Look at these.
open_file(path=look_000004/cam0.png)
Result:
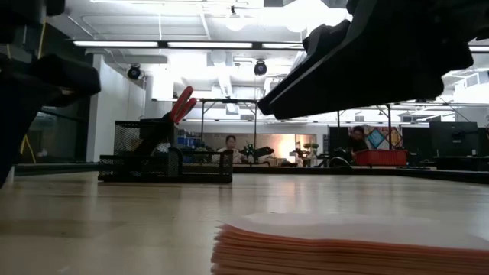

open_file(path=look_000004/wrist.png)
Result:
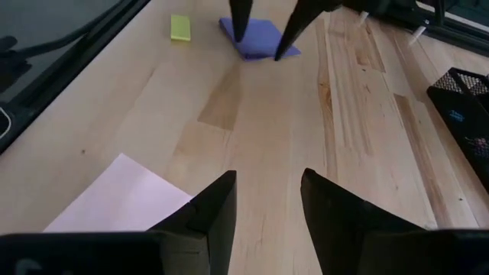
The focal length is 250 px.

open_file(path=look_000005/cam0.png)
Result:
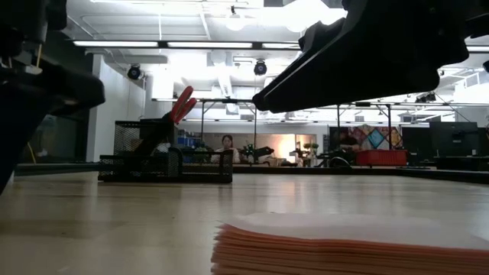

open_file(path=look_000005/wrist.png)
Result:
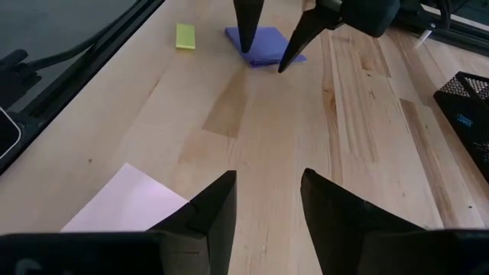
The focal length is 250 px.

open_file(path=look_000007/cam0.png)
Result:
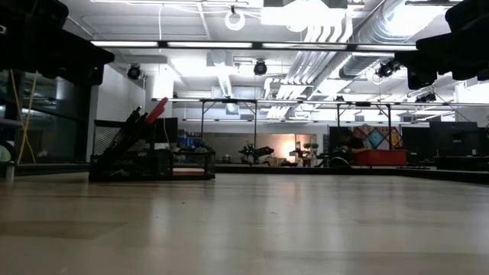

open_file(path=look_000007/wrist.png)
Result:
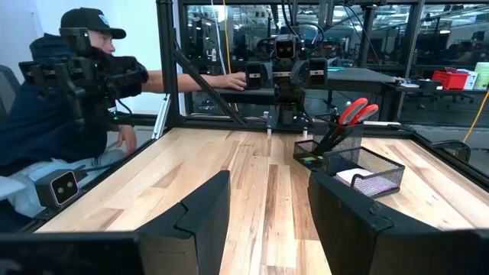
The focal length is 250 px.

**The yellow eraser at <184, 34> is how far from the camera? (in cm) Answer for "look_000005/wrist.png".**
27.9 cm.

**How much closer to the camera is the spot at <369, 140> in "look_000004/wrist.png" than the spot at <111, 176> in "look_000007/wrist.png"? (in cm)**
25.3 cm.

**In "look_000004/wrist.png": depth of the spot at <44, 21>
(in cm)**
22.5 cm.

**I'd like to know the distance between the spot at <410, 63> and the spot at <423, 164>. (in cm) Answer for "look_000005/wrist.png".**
20.3 cm.

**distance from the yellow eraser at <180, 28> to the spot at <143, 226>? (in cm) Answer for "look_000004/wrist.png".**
21.9 cm.

